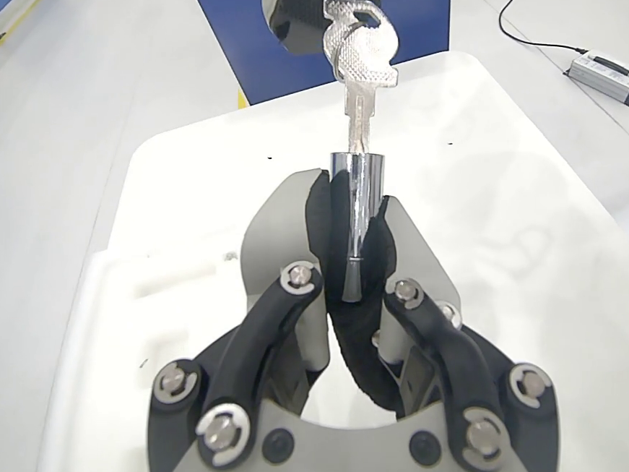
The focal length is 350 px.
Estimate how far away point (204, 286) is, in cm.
35.8
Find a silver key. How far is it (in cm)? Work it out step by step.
Location: (359, 50)
Edges: (361, 0), (361, 152)
Span in the image = 152 - 0 = 152 px
Real span ≈ 5.6 cm
Distance from the camera = focal length × real span / span in the image = 350 × 5.6 / 152 = 12.9 cm
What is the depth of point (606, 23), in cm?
159.1
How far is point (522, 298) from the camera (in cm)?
32.6
